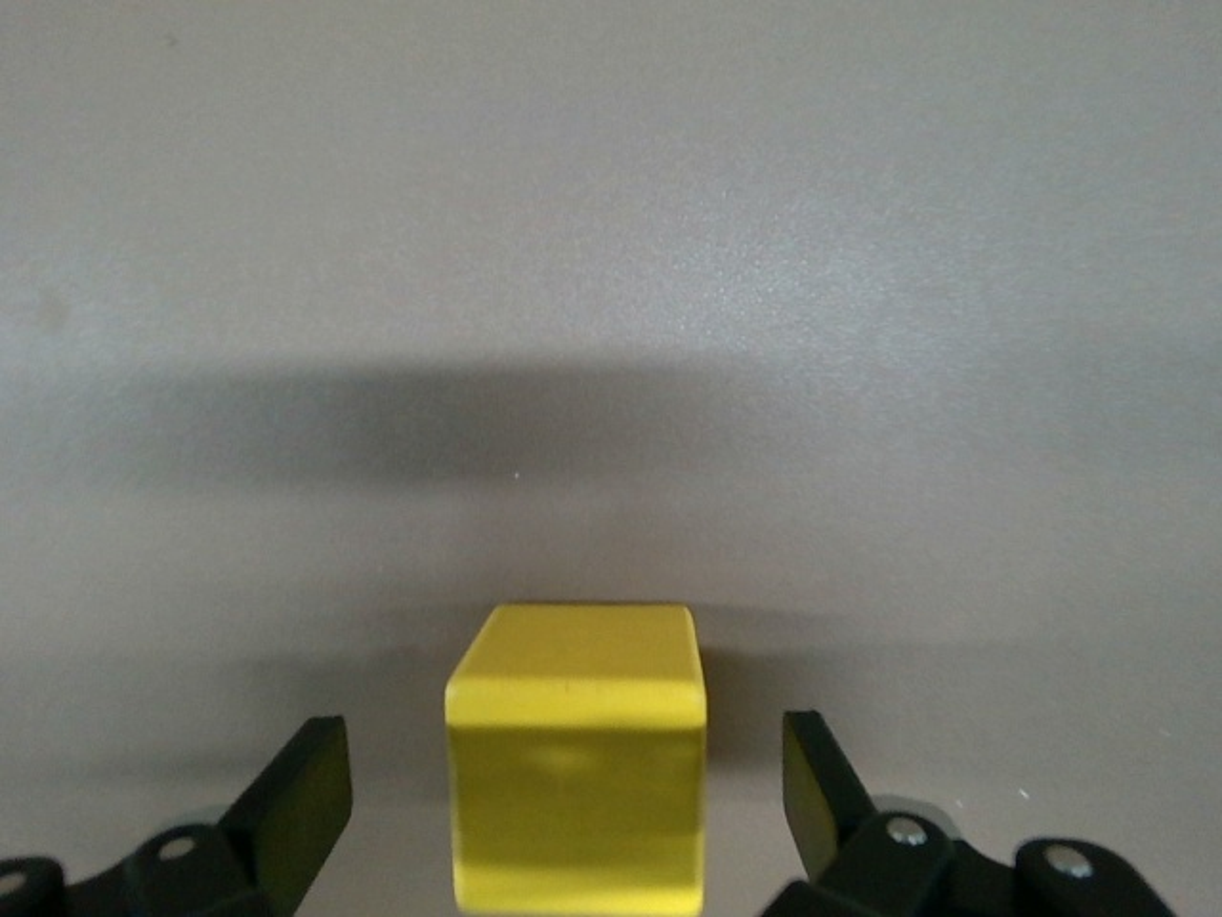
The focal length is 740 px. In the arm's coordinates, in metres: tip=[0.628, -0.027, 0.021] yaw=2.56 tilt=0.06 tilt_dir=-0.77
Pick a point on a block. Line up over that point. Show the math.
Block: pixel (577, 767)
Where the gripper would land: (567, 730)
Gap right in the image ~ 0.006 m
Gap up in the image ~ 0.007 m (as if seen from straight overhead; perspective puts the point's pixel below the landing spot)
Image right, in the arm's axes = (cos(yaw), sin(yaw)) = (cos(2.56), sin(2.56)) = (-0.836, 0.549)
Image up, in the arm's axes = (-sin(yaw), cos(yaw)) = (-0.549, -0.836)
Move = gap right * image right + gap up * image up = 0.006 * (-0.836, 0.549) + 0.007 * (-0.549, -0.836) = (-0.009, -0.003) m
Target = tip + move = (0.628, -0.027) + (-0.009, -0.003) = (0.619, -0.030) m
Length of the move = sqrt((-0.009)**2 + (-0.003)**2) = 0.009 m
Lined up before moving (within 0.02 m)? 0.009 < 0.02, so yes
